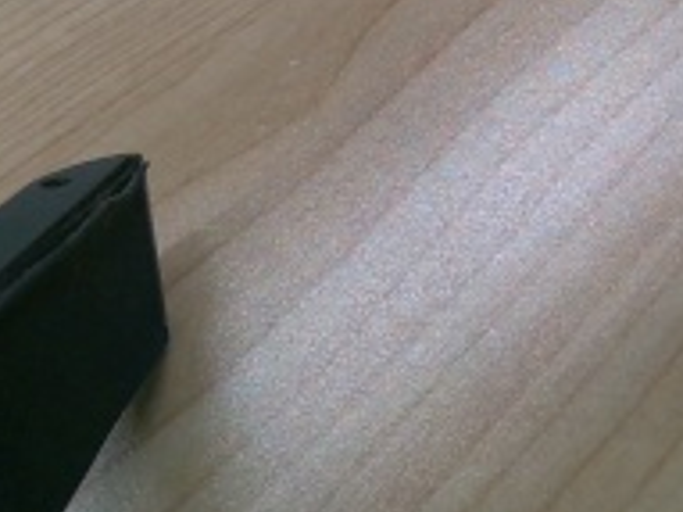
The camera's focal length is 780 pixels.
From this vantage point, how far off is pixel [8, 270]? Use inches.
2.7

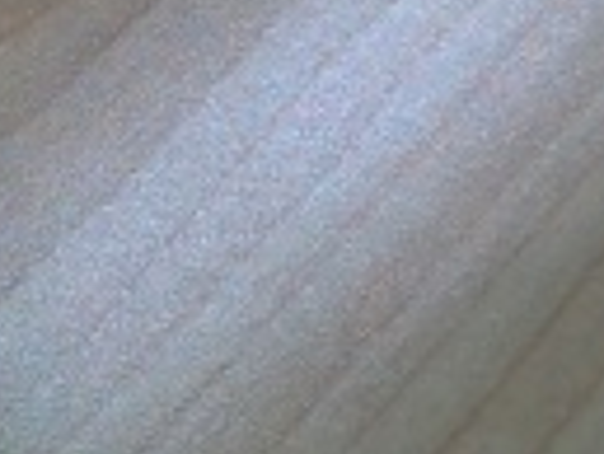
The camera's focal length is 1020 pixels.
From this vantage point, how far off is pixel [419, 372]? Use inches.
3.9

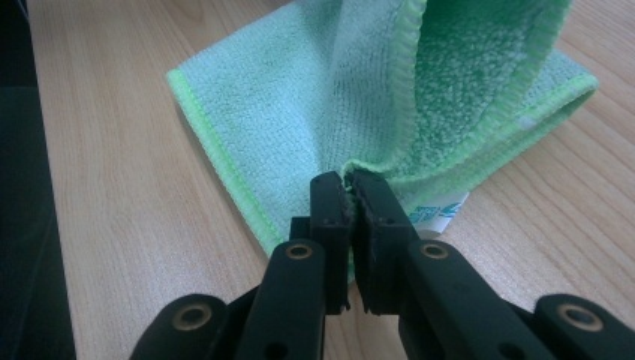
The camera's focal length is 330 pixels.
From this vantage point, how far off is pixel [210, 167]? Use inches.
5.5

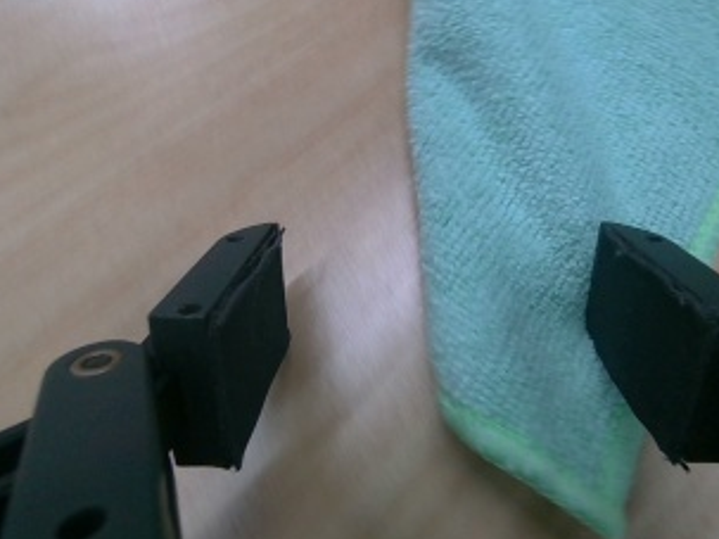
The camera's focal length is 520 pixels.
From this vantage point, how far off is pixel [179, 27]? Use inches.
5.6

